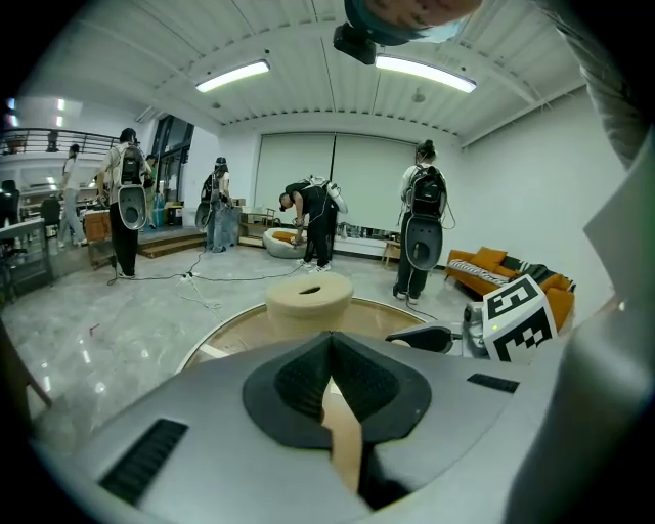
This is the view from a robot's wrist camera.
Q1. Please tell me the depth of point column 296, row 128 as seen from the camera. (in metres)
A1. 2.792 m

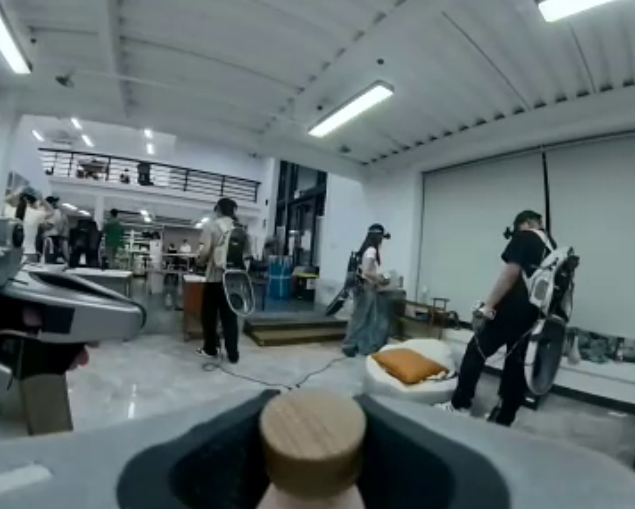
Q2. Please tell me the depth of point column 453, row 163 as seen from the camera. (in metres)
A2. 3.501 m

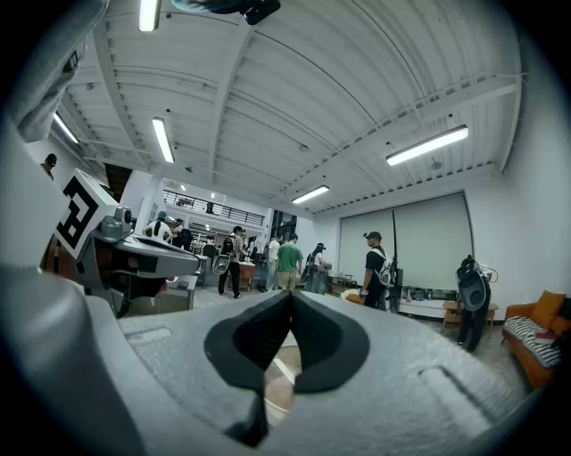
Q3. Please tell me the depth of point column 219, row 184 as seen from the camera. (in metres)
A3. 3.837 m

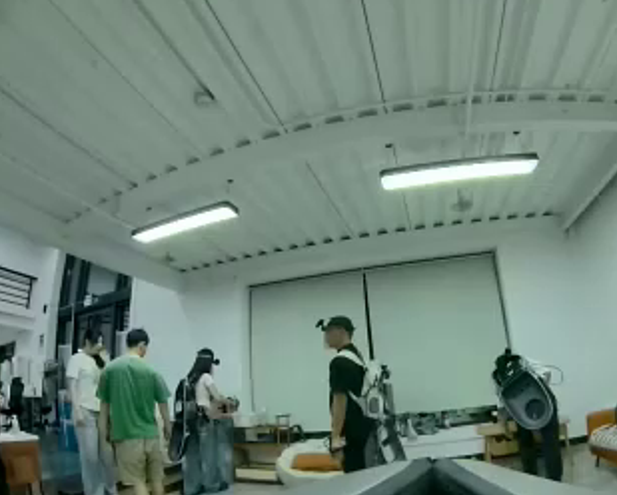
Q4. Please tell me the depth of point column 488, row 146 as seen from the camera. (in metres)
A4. 2.305 m

